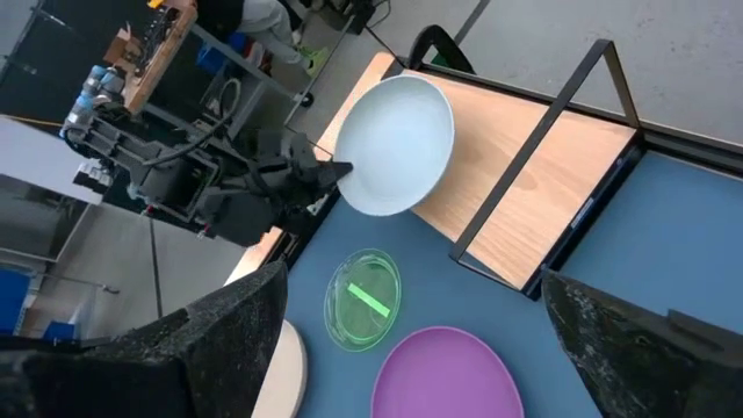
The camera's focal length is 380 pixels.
In the robot's wrist image, does the tool tip move up or down to aim at the purple plate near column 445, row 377?
=> down
How far to the left or right of where the gripper is pointing is the purple plate (mm)?
=> 74 mm right
How far should I advance the hand so its fingertips are level with the purple plate (mm)?
=> 247 mm
